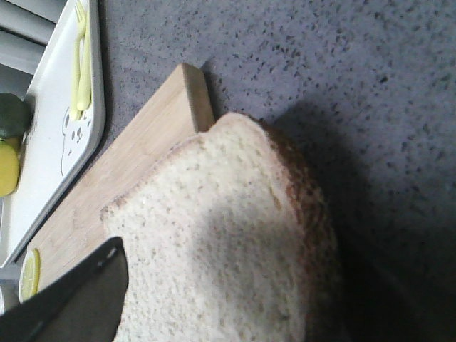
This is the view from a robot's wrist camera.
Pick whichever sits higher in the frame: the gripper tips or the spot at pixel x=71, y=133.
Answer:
The spot at pixel x=71, y=133.
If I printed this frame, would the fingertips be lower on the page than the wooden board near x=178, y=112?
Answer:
Yes.
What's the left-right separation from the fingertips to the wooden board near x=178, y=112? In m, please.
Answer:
0.031 m to the left.
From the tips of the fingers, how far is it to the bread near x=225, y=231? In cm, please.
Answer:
1.4 cm.
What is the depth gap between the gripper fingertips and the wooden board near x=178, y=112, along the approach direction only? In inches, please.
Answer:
3.9 in.
